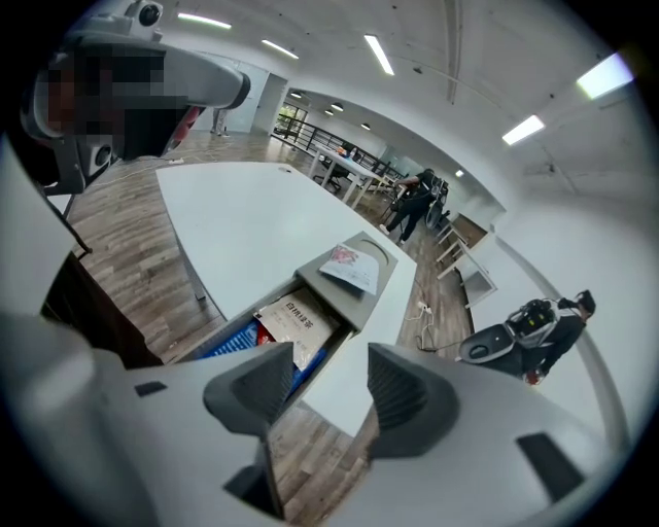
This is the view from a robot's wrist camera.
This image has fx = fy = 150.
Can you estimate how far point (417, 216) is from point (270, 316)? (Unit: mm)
2978mm
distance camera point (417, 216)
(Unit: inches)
98.0in
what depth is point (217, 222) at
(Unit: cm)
27.2cm
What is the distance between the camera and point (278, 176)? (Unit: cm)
55.0cm
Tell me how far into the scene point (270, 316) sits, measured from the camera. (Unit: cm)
18.0cm
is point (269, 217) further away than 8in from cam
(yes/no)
yes
